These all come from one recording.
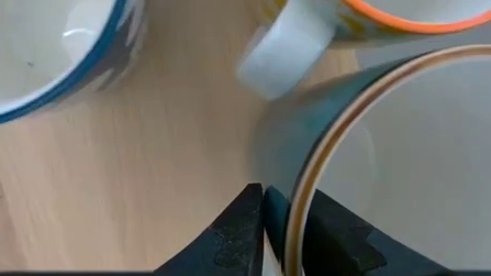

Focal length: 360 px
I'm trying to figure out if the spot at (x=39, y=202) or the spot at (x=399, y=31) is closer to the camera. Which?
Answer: the spot at (x=399, y=31)
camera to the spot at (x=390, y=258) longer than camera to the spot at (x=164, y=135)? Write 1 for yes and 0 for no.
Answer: 0
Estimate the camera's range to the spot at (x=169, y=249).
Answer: approximately 347 mm
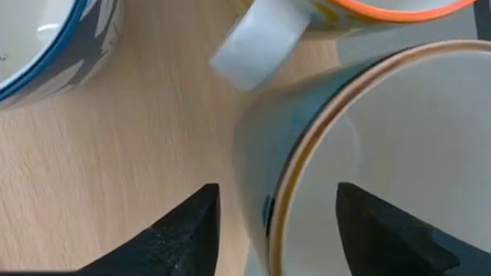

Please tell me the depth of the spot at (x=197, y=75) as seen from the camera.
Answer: approximately 190 mm
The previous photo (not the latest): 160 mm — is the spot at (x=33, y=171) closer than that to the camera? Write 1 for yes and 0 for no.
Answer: 0
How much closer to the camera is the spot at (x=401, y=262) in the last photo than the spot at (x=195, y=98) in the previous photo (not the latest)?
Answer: 251 mm
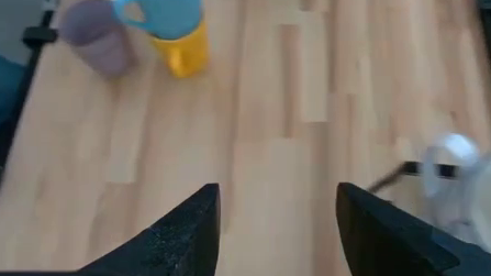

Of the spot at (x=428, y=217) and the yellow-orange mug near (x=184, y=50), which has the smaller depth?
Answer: the spot at (x=428, y=217)
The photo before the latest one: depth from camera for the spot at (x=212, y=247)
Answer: approximately 90 mm
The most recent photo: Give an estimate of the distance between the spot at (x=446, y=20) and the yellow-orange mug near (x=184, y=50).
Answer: approximately 435 mm
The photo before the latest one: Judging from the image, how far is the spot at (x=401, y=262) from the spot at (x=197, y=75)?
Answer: approximately 145 mm
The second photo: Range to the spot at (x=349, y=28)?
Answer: approximately 98 mm
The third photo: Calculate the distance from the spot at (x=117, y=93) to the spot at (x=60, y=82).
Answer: approximately 100 mm
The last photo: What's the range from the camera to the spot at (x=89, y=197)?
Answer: approximately 498 mm
